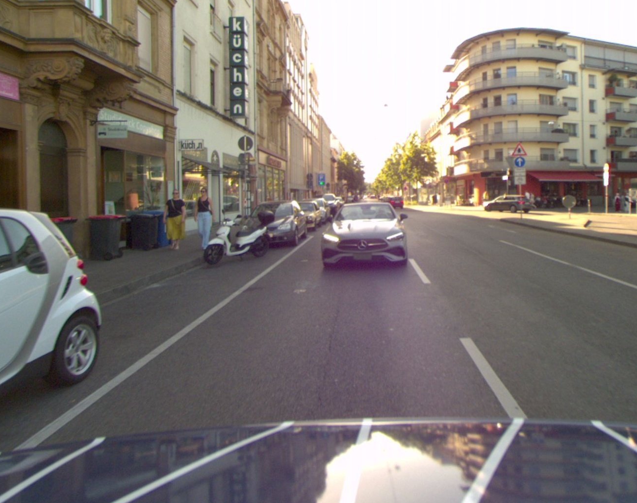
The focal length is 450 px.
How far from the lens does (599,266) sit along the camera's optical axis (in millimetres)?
9585

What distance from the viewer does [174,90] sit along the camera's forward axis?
1558 centimetres

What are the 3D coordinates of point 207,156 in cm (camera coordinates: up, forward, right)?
(405, 1911, -454)

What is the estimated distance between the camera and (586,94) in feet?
144

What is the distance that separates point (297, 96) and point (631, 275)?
38.4m

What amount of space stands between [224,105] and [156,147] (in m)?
7.41

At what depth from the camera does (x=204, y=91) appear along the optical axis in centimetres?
1851

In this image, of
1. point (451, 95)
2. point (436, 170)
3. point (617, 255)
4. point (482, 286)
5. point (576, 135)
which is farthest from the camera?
point (436, 170)

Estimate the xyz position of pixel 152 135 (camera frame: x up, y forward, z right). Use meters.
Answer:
(3.67, 14.28, -5.10)

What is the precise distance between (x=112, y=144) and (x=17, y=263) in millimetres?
8701

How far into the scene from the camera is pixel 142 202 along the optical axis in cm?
1599

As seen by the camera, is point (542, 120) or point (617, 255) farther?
point (542, 120)

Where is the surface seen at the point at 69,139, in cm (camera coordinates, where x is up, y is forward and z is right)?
(265, 1082, -568)

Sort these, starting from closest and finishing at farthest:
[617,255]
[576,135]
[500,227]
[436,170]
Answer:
[617,255], [500,227], [576,135], [436,170]

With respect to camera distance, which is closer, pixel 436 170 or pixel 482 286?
pixel 482 286

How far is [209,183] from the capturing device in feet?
63.8

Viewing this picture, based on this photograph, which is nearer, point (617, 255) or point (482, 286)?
point (482, 286)

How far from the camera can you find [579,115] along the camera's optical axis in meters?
44.0

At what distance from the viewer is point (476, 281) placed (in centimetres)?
831

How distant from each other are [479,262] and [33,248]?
8929 mm

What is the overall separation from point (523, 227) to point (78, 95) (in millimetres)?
18608

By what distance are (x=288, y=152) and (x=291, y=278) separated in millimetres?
29544

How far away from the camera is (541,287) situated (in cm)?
757
